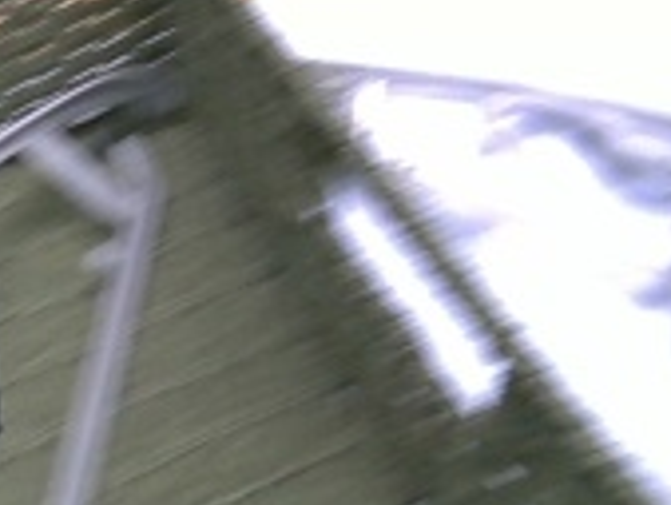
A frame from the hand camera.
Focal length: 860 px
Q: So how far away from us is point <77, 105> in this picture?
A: 0.351 meters.
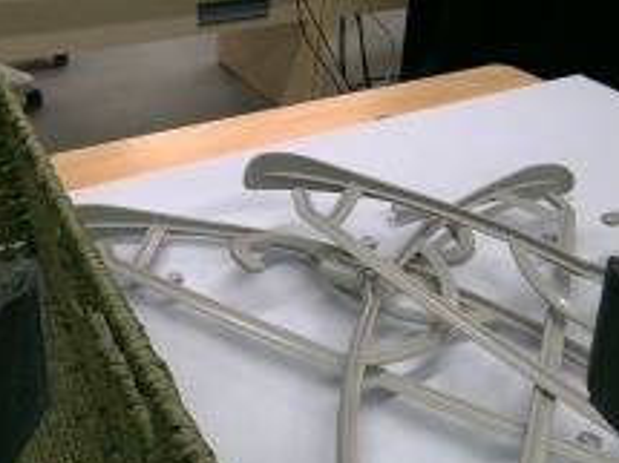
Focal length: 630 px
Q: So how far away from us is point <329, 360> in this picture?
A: 0.322 meters.
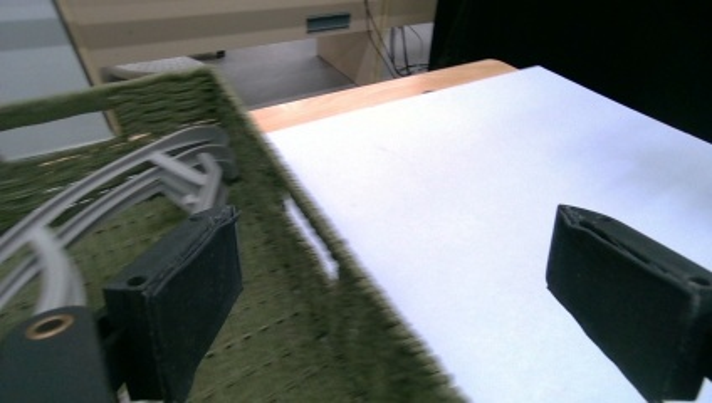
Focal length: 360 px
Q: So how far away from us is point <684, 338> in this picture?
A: 0.060 meters.
